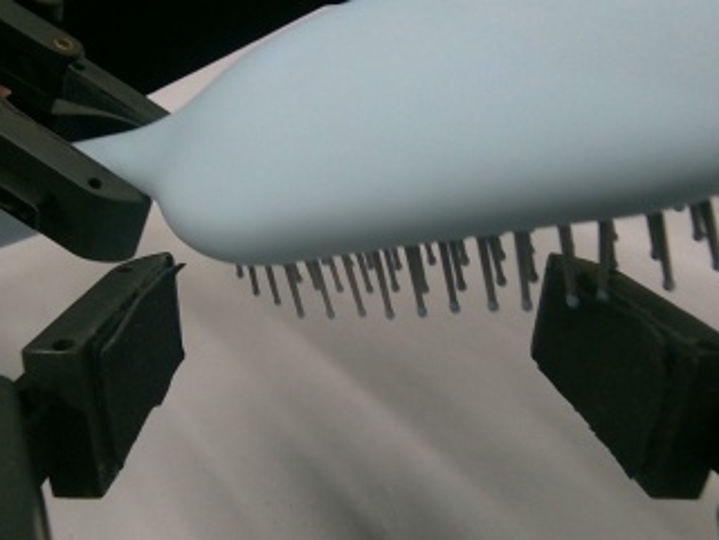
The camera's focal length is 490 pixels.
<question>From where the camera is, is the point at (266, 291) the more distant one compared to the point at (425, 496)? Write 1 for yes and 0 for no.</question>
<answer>1</answer>
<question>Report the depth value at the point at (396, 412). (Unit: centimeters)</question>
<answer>Around 15.5 cm.</answer>
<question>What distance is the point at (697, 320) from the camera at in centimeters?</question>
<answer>Around 7.5 cm.</answer>
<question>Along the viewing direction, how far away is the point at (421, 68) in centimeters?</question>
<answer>Around 6.9 cm.</answer>
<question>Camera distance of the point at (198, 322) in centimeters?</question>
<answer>Around 20.5 cm.</answer>
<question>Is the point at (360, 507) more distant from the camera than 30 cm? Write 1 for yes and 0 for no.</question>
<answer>0</answer>
